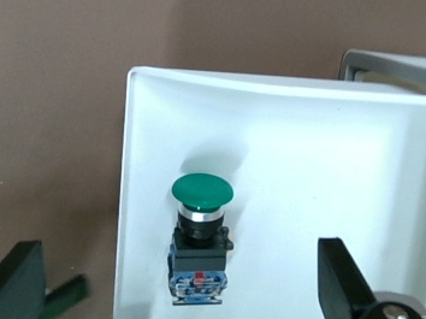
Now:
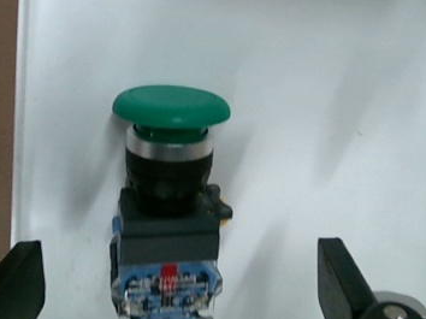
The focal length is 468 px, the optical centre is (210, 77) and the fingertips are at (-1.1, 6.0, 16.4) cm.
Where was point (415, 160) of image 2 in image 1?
[351, 214]
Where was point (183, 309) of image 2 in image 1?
[206, 295]
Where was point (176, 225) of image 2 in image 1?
[203, 252]
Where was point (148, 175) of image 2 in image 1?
[189, 227]
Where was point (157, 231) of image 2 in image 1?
[193, 255]
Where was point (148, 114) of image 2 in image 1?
[189, 199]
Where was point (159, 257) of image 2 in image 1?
[194, 268]
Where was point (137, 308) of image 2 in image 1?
[182, 293]
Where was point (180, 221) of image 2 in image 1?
[205, 250]
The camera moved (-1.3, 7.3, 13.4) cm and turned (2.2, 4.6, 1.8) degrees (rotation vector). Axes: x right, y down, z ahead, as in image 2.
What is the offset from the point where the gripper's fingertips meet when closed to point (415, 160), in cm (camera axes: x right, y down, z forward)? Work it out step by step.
In image 1: (351, 214)
Lens distortion: small
Corrected for the turn = (351, 214) rotated by (-2.2, -4.6, -1.8) degrees = (317, 227)
Disparity in x = 317 - 415 = -98 px
Pixels from centre = 317 - 210 = 107 px
Depth = (focal length × move right - pixels from centre × move ahead) / disparity = (468 × (-1.3) - 107 × 13.4) / (-98) = (-608.4 - 1433.8) / (-98) = -2042.2 / (-98) = 20.8 cm
Right of the camera = (x - centre x) × depth / focal length = (415 - 210) × 20.8 / 468 = 9.1 cm
Down from the camera = (y - centre y) × depth / focal length = (160 - 77) × 20.8 / 468 = 3.7 cm
From the fingertips = (right, down, depth) - fingertips = (9.1, 3.7, 20.8) - (-1.1, 6.0, 16.4) = (10.2, -2.3, 4.4) cm
Between the fingers? no
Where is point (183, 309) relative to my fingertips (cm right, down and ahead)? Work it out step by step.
In image 1: (206, 295)
Lens distortion: small, but the parallax is too slight for a reliable depth
Depth by eye ≈ 15.5 cm
Right of the camera = (x - centre x) × depth / focal length = (183 - 210) × 15.5 / 468 = -0.9 cm
Down from the camera = (y - centre y) × depth / focal length = (309 - 77) × 15.5 / 468 = 7.7 cm
From the fingertips = (right, down, depth) - fingertips = (-0.9, 7.7, 15.5) - (-1.1, 6.0, 16.4) = (0.2, 1.7, -0.9) cm
Between the fingers? maybe
